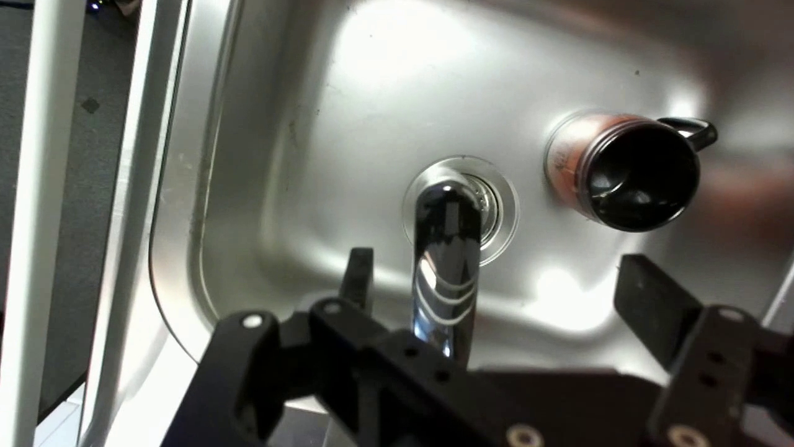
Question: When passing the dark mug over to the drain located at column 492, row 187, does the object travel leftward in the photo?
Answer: yes

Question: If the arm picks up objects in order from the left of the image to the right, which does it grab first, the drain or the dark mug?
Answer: the drain

